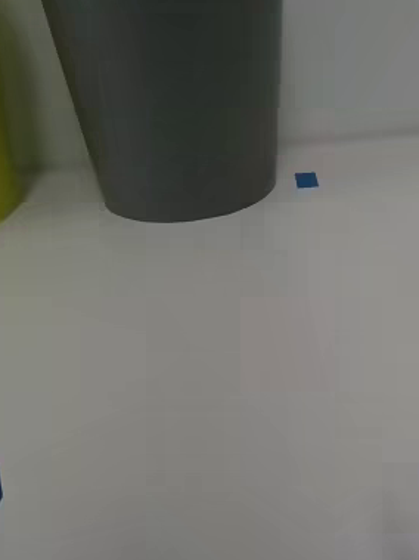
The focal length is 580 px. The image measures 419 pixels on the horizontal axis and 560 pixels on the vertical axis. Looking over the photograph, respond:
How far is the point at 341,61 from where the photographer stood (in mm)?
576

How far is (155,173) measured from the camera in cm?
44.8

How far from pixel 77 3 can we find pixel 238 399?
286 mm

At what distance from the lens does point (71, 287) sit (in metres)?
0.39

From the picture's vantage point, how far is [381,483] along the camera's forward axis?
226mm

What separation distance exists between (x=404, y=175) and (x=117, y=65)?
0.27 metres

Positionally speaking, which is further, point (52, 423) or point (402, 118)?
point (402, 118)

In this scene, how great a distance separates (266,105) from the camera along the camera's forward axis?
18.03 inches

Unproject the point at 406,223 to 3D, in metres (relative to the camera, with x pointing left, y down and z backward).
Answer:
(-0.145, -0.041, -0.426)

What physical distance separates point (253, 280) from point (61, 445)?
16.7cm

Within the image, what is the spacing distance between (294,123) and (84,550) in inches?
19.43

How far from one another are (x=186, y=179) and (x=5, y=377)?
210mm

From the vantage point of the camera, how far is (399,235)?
1.346 ft

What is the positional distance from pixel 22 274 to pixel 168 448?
0.22 metres

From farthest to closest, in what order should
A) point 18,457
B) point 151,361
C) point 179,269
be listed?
point 179,269 → point 151,361 → point 18,457

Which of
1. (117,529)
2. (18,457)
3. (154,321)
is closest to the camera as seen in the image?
(117,529)

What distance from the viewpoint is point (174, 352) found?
31.6cm

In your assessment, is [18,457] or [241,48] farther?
[241,48]

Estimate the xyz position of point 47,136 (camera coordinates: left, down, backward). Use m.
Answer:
(0.169, -0.149, -0.610)

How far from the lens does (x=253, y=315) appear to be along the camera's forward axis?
33.9 centimetres

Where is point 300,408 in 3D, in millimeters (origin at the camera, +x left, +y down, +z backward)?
(-42, 60, -267)

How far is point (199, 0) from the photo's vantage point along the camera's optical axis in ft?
1.25

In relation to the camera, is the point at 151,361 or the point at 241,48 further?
the point at 241,48
